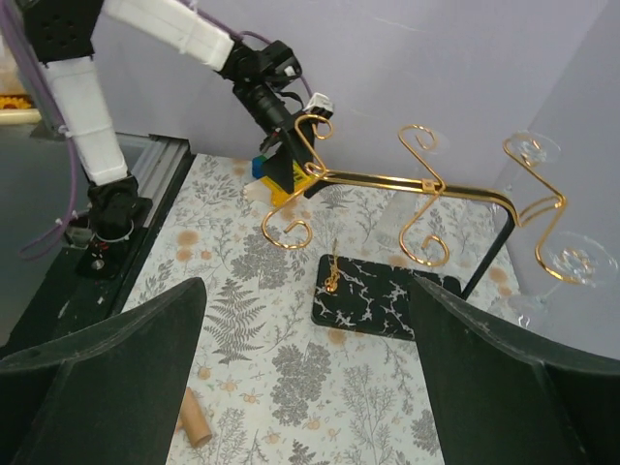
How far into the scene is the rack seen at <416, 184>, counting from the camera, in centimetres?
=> The rack seen at <416, 184> is at a depth of 46.8 centimetres.
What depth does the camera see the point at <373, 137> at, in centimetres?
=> From where the picture was taken, the point at <373, 137> is about 86.1 centimetres away.
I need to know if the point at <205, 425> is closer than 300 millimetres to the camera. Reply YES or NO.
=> NO
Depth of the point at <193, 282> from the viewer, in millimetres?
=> The depth of the point at <193, 282> is 136 millimetres.
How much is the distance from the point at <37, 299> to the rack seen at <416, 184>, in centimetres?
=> The vector from the point at <37, 299> to the rack seen at <416, 184> has a length of 60.4 centimetres.
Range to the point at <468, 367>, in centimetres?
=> The distance between the lens and the point at <468, 367> is 9.3 centimetres.
